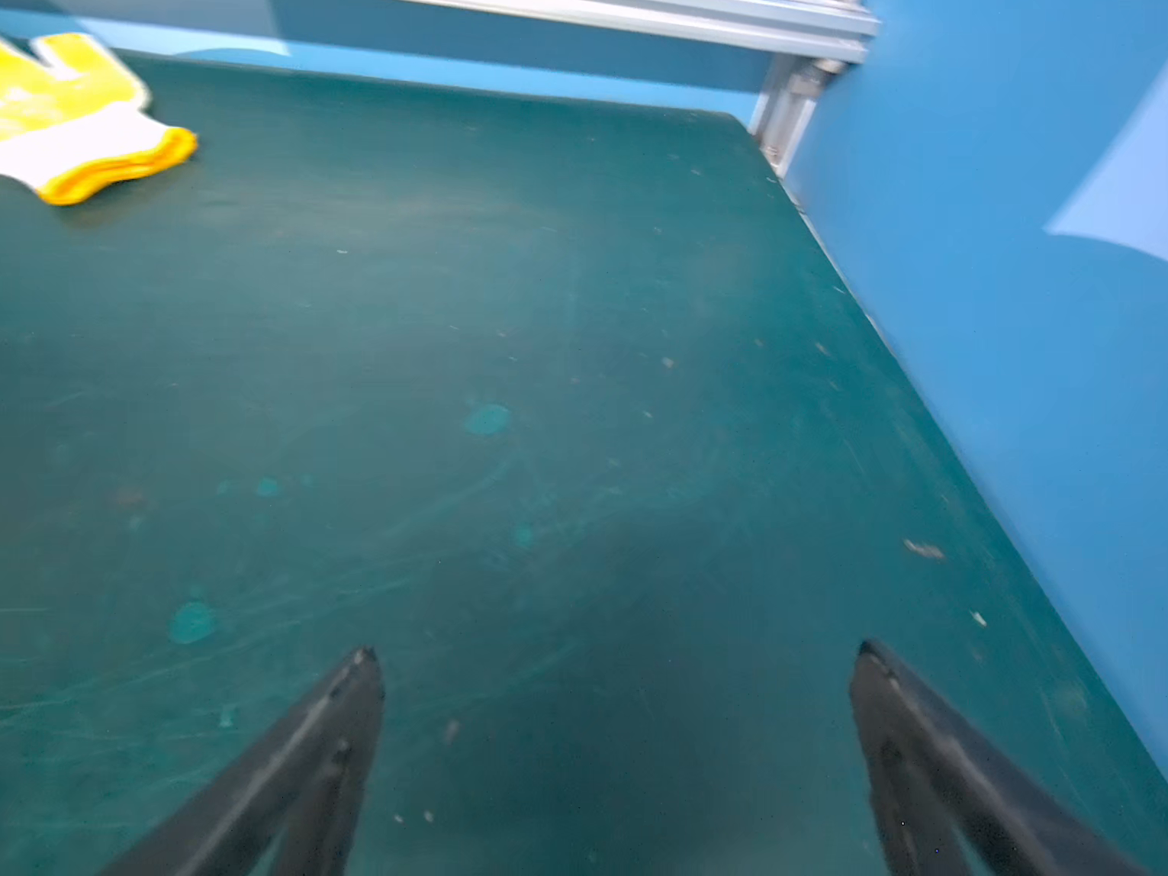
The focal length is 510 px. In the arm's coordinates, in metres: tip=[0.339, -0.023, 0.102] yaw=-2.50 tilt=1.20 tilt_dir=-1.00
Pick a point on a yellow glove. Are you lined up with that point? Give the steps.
Yellow glove: pixel (8, 103)
Going straight down, the gripper lands at: (569, 787)
Offset right in the image ≈ -0.340 m
Offset up in the image ≈ 0.289 m
Image right, in the arm's axes = (cos(yaw), sin(yaw)) = (cos(-2.50), sin(-2.50)) = (-0.801, -0.598)
Image up, in the arm's axes = (-sin(yaw), cos(yaw)) = (0.598, -0.801)
Move = offset right × image right + offset up × image up = -0.340 × (-0.801, -0.598) + 0.289 × (0.598, -0.801) = (0.445, -0.028) m
Goal = tip + move = (0.339, -0.023) + (0.445, -0.028) = (0.784, -0.051) m
Distance to move = √(0.445² + (-0.028)²) = 0.446 m
Lined up (within 0.02 m)? 0.446 ≥ 0.02, so no
